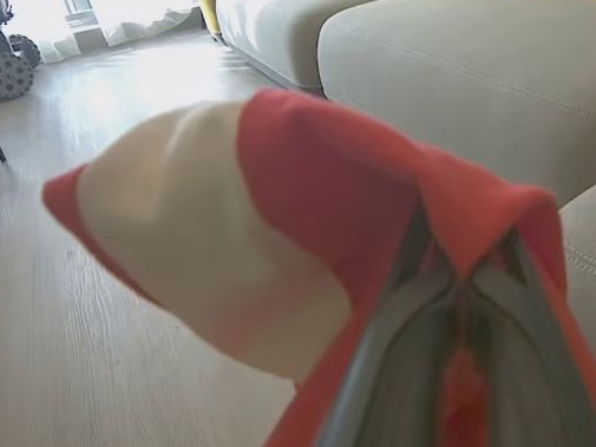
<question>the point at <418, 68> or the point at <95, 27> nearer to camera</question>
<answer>The point at <418, 68></answer>
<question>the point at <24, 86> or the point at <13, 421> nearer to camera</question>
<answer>The point at <13, 421></answer>
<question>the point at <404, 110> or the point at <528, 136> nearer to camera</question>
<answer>The point at <528, 136></answer>
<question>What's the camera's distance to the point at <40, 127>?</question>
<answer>2.63 meters</answer>
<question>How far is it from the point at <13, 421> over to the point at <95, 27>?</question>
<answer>3.16 meters</answer>
